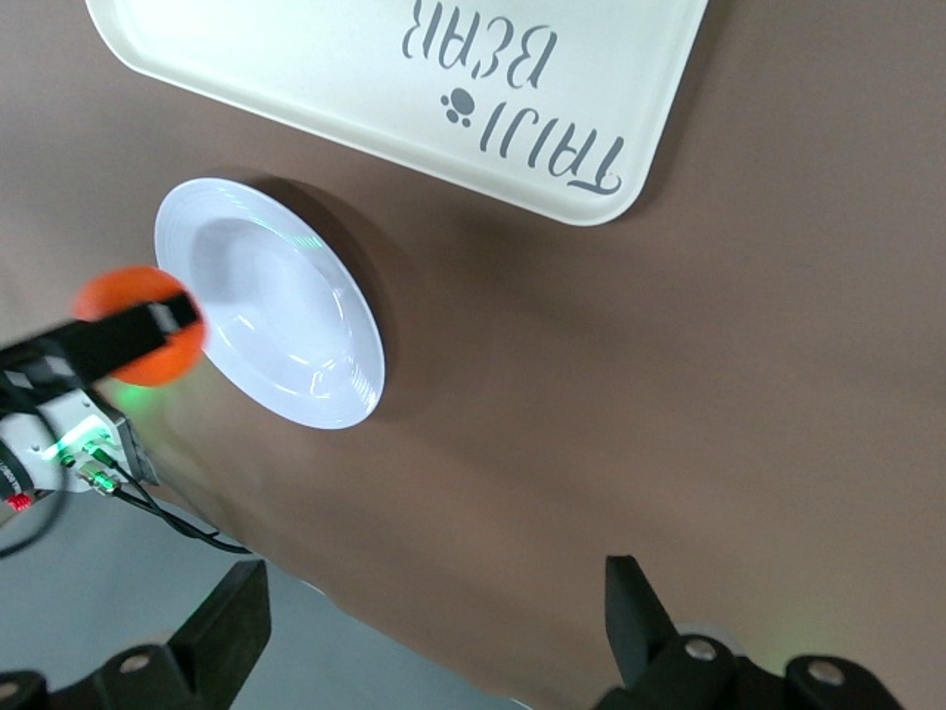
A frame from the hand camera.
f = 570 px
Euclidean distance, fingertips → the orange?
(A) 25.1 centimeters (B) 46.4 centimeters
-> (A)
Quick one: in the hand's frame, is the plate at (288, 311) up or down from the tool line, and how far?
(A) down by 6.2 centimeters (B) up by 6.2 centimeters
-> (B)
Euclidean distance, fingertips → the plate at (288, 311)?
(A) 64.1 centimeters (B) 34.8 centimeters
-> (B)
